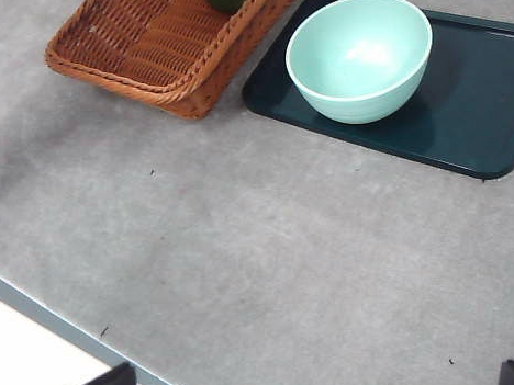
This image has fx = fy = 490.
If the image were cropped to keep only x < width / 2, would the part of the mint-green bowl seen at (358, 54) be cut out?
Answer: yes
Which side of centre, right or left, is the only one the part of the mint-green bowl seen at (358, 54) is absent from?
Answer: left
